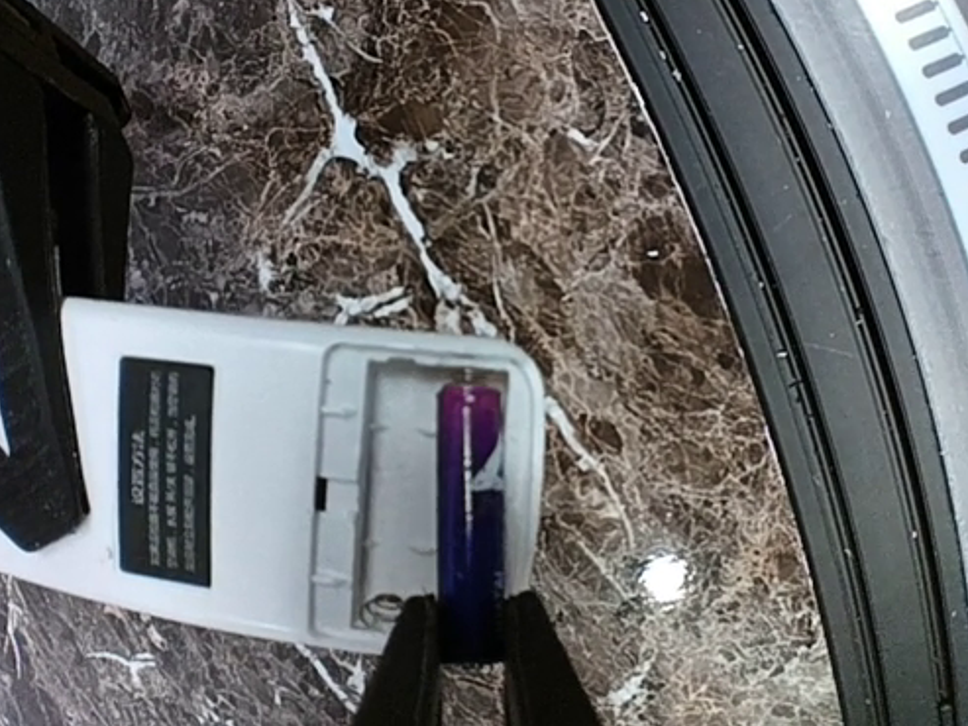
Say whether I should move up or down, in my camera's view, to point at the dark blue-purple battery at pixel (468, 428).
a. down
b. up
b

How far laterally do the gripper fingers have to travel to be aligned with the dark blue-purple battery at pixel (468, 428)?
0.1 cm to the left

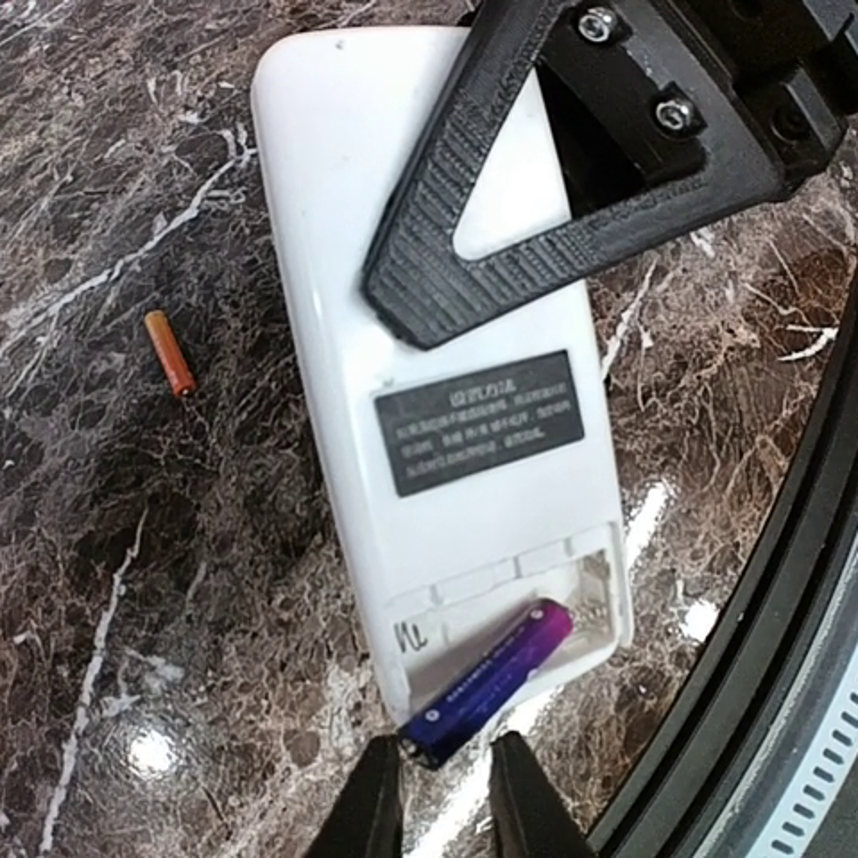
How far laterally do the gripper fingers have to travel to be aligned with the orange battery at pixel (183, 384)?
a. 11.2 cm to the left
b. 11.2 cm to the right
a

